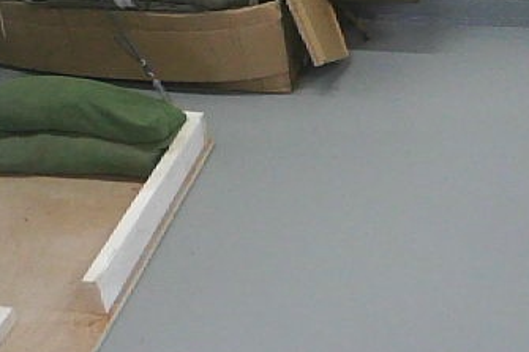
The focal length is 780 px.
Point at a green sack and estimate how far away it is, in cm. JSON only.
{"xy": [33, 103], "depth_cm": 178.1}
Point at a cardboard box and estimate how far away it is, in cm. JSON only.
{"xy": [251, 48], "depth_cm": 211.7}
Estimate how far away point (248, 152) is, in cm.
196.2
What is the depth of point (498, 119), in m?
2.071
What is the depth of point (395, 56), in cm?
241.7
